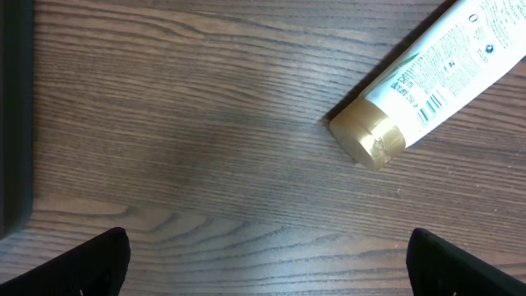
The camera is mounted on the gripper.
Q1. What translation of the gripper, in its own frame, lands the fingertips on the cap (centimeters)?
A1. Right 6.6 cm / up 0.7 cm / forward 8.8 cm.

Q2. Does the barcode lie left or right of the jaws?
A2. Right.

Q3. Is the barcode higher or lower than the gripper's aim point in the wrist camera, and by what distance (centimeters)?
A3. Up 2.2 cm.

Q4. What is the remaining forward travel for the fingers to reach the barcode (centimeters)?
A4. 9.5 cm.

